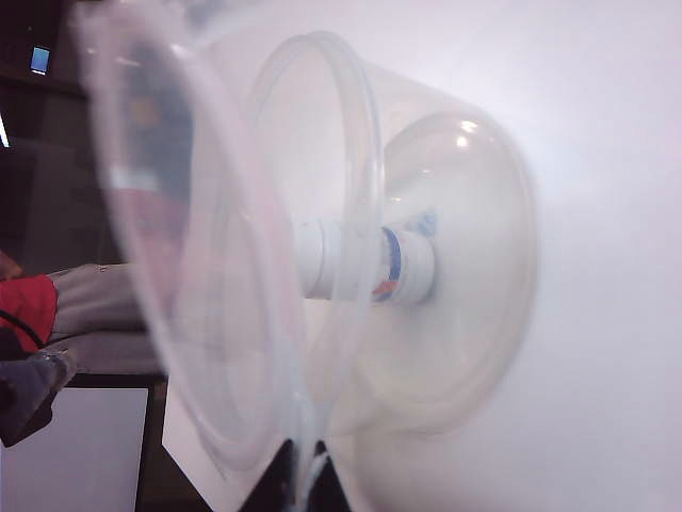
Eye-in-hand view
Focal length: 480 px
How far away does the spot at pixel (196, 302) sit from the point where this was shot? It's 22 centimetres away.
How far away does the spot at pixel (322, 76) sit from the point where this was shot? It's 32 centimetres away.
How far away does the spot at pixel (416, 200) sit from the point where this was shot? It's 21 centimetres away.
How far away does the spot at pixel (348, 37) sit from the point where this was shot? It's 31 centimetres away.
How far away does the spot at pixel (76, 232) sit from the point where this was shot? It's 260 centimetres away.
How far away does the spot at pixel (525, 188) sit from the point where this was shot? It's 17 centimetres away.
